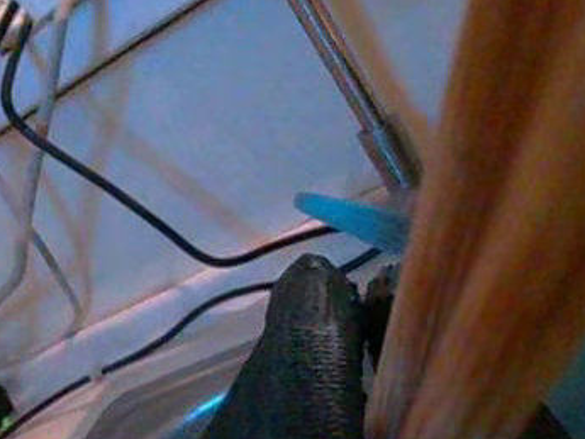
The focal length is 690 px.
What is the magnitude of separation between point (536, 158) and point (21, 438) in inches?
21.92

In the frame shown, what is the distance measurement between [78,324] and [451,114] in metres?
0.53

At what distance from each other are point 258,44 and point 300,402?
36.7 centimetres

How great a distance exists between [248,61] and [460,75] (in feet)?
1.20

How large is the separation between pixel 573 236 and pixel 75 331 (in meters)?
0.54

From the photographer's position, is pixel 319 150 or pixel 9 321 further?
pixel 9 321

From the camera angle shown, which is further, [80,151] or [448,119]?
[80,151]

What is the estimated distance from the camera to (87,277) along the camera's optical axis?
0.52 m

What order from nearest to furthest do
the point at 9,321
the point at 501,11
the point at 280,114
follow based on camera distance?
the point at 501,11 → the point at 280,114 → the point at 9,321

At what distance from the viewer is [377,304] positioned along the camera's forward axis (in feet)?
0.29

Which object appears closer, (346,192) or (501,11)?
(501,11)

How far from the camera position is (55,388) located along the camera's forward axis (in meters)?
0.56

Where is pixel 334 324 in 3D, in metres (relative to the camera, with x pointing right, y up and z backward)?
(0.005, -0.012, -0.077)

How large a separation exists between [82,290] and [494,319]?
50.6 centimetres

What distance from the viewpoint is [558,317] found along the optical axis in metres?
0.06

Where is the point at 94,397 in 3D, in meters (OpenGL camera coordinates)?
(-0.152, -0.136, -0.519)

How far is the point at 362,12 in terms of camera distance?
15.75 inches

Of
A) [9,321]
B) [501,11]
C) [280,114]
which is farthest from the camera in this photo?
[9,321]

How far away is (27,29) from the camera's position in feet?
1.41

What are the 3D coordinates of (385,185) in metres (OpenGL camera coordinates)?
(0.055, 0.019, -0.399)

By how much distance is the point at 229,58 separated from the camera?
0.42 meters

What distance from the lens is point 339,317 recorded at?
79 millimetres

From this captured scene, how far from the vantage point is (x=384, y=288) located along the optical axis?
0.298 feet
